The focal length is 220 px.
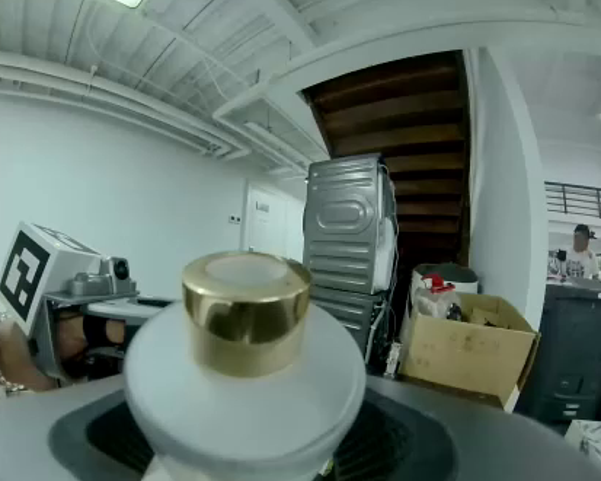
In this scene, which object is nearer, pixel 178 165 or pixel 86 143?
pixel 86 143

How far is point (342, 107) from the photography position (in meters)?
1.874

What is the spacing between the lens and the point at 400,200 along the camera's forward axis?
2.452 meters

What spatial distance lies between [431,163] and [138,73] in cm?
269.8

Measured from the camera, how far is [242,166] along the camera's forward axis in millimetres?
2942

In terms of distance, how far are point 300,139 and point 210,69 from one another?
1315 mm

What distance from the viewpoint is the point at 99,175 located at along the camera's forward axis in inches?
56.28

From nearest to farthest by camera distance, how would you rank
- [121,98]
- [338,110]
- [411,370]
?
[411,370] → [121,98] → [338,110]

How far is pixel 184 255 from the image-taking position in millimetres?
2164

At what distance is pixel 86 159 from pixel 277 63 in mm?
1807

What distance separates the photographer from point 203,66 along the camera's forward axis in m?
1.507

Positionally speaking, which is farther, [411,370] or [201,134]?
[201,134]

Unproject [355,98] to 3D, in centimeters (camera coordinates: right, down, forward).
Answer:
(49.7, -117.5, 174.2)

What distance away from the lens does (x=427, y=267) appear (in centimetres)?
173.9

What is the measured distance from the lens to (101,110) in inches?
51.22

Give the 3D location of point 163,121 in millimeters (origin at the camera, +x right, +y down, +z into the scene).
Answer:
(-1175, -1127, 1654)

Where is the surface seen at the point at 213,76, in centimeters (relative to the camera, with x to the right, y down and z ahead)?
(-67.8, -145.8, 162.1)

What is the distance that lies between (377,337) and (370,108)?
1.756 metres

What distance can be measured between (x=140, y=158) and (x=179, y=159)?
0.451m

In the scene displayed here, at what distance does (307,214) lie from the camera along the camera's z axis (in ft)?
4.999

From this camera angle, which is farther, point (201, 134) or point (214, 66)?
point (201, 134)

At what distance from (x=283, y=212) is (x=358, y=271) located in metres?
2.559

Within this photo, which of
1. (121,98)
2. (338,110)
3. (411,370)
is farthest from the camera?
(338,110)
